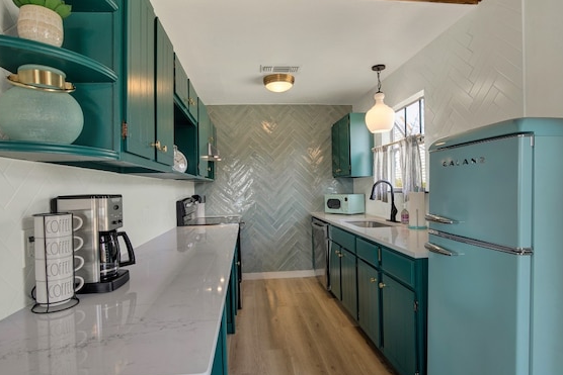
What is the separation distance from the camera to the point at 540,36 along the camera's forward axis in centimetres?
160

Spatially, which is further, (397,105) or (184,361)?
(397,105)

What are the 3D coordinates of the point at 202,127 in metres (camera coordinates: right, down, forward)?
(-0.81, -0.60, 2.93)

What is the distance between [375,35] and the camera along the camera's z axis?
2382 millimetres

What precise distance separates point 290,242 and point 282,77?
7.53 ft

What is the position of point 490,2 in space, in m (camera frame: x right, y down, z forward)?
(1.31, -1.16, 1.88)

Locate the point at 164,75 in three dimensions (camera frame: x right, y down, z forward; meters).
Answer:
(-0.67, -0.64, 1.65)

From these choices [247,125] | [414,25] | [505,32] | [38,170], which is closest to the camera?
[38,170]

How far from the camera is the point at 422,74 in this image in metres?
2.62

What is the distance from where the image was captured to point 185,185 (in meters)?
3.80

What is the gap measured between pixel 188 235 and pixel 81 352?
1.96 meters

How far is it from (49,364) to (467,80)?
2.60 metres

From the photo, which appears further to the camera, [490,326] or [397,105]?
[397,105]

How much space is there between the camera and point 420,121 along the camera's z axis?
2.90m

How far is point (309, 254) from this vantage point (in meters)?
4.33

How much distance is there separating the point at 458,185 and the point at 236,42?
1970mm

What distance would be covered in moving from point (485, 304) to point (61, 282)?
1.64 meters

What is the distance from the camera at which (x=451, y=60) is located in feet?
7.41

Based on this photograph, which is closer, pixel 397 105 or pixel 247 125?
pixel 397 105

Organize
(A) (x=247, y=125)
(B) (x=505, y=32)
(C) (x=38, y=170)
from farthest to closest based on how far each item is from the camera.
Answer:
(A) (x=247, y=125)
(B) (x=505, y=32)
(C) (x=38, y=170)

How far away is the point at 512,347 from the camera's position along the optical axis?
1.14 meters

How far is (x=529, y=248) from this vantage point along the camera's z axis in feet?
3.67

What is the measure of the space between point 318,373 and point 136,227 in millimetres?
1659
